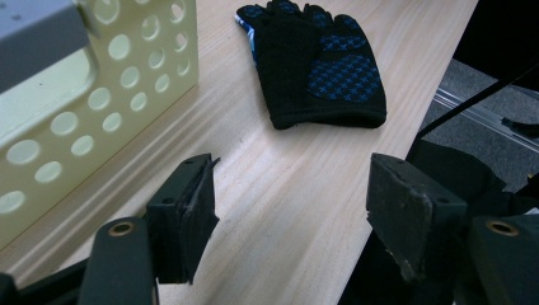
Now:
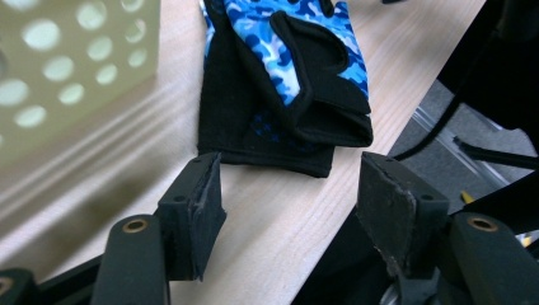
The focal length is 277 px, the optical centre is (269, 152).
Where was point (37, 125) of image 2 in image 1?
[117, 131]
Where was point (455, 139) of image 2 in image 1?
[504, 120]
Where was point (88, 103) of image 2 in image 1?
[150, 111]
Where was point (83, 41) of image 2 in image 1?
[146, 52]
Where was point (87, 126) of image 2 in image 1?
[151, 133]
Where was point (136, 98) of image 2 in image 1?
[186, 105]
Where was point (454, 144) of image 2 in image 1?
[504, 126]
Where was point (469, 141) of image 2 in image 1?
[522, 120]
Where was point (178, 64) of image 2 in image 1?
[215, 73]
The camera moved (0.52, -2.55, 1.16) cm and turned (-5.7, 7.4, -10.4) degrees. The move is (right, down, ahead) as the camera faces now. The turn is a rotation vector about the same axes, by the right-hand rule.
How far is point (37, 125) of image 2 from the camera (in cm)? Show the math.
Same point in image 1: (117, 131)
Lens distortion: small
Without the rotation = (117, 131) rotated by (5.7, -7.4, 10.4) degrees = (73, 66)
Shift in y = 66 − 125 = -59 px
Pixels from centre = 66 − 152 = -86 px
Depth = (focal length × move down − pixels from centre × move ahead) ÷ shift = (277 × (-2.55) − (-86) × 1.16) ÷ (-59) = (-706.35 − (-99.76)) ÷ (-59) = -606.59 ÷ (-59) = 10.3 cm
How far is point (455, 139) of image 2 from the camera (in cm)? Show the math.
Same point in image 1: (504, 120)
Lens distortion: small
Without the rotation = (504, 120) rotated by (5.7, -7.4, 10.4) degrees = (454, 133)
Shift in y = 133 − 139 = -6 px, too small to triangulate
Depth ≈ 116.4 cm
